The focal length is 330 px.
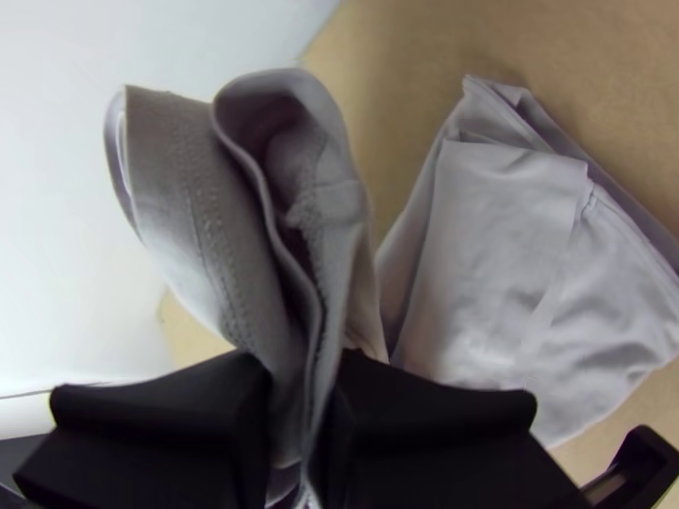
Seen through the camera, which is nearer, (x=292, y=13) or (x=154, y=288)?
(x=292, y=13)

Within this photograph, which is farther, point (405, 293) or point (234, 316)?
point (405, 293)

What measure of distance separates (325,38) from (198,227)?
0.27 meters

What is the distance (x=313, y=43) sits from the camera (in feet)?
0.88

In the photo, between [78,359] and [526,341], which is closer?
[526,341]

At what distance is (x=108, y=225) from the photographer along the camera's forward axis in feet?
1.04

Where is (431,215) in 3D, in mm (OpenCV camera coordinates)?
(60, -25, 206)

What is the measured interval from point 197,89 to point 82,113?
0.11m

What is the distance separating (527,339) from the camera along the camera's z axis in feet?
0.58

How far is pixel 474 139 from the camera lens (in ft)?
0.62

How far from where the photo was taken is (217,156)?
79 millimetres

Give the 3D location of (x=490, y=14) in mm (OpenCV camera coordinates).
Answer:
(118, -172, 169)

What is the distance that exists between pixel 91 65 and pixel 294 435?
294 mm

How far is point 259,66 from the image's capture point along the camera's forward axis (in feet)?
0.93

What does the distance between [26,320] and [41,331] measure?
0.164 feet

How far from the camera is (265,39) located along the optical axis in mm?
258

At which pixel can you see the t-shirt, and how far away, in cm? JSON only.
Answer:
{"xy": [511, 264], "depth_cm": 18.0}

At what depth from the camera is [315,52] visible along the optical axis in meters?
0.27
